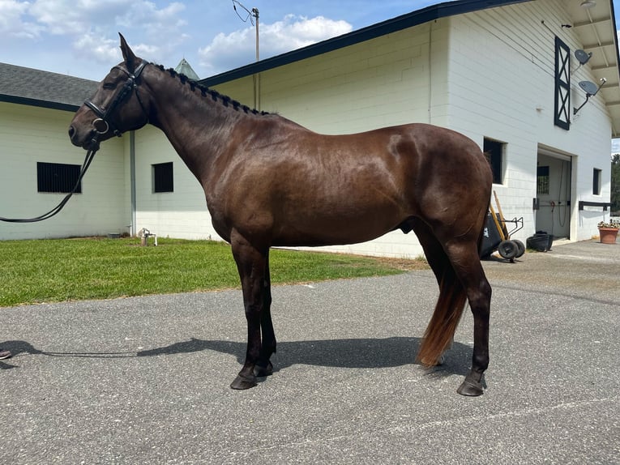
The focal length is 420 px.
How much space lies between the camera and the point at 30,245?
11.8m

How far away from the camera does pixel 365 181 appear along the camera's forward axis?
2.90 metres

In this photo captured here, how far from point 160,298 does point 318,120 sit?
7210mm

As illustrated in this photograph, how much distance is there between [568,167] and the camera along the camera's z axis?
15257 mm

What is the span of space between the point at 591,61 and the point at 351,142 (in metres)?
17.0

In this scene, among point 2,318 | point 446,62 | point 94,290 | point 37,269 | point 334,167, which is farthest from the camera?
point 446,62

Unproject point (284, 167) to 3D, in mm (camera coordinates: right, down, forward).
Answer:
(-181, -455, 2942)

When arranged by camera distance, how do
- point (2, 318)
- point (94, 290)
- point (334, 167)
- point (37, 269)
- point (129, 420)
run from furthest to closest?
point (37, 269) > point (94, 290) > point (2, 318) > point (334, 167) > point (129, 420)

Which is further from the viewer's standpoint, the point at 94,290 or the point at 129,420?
the point at 94,290

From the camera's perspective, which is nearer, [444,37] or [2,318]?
[2,318]

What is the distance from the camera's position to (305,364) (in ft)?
10.9

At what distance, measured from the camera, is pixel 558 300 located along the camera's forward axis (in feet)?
18.4

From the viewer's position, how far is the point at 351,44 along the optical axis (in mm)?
9616

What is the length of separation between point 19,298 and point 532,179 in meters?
12.2

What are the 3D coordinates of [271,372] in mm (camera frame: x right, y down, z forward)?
(-285, 1045, 3155)

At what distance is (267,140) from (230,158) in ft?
0.98

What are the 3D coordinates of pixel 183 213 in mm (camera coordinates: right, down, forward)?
(-4349, -655, 14520)

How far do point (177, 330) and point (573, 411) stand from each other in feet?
11.0

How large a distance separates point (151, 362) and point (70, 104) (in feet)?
47.0

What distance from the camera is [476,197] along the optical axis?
2911mm

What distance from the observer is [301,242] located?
3.10 meters

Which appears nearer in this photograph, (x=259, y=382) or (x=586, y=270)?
(x=259, y=382)

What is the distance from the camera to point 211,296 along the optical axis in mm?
5747
